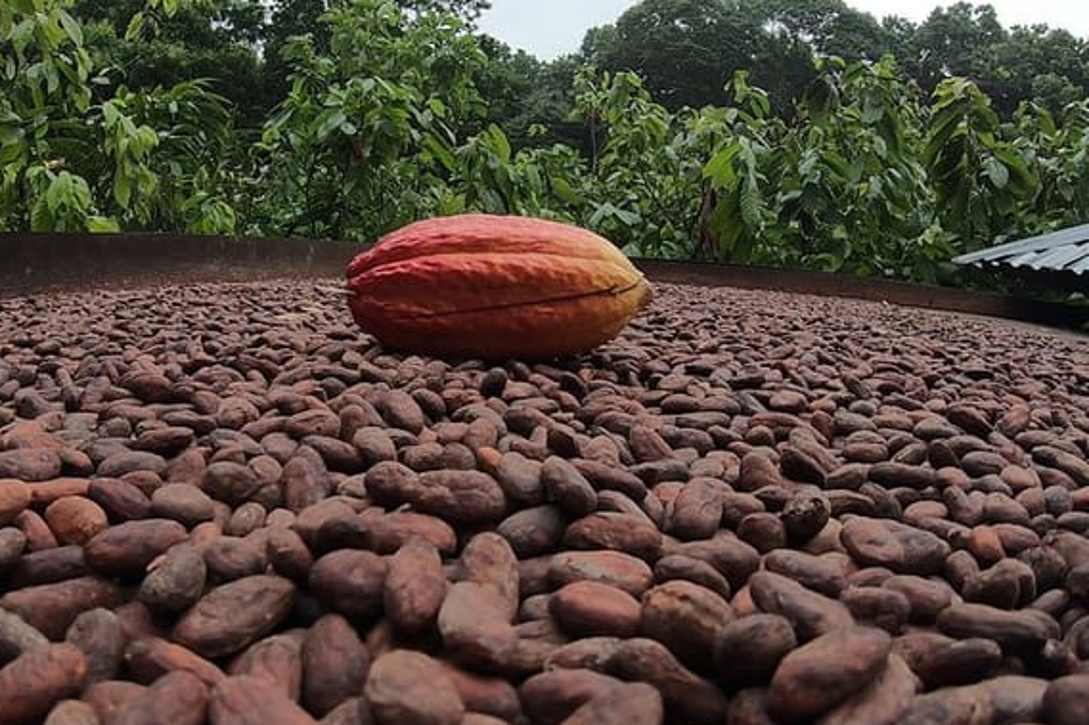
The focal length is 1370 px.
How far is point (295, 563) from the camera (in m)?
0.59
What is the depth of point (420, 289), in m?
0.85
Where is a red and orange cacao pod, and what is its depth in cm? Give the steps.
Location: (492, 287)
Edge pixels: (351, 287), (649, 291)
Size in pixels = √((649 - 351)² + (291 - 287)²) = 298 px
Real size ≈ 18.5 cm
Depth = focal length · real size / size in pixels = 1370 · 18.5 / 298 = 85.1 cm
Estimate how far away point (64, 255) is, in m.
1.13
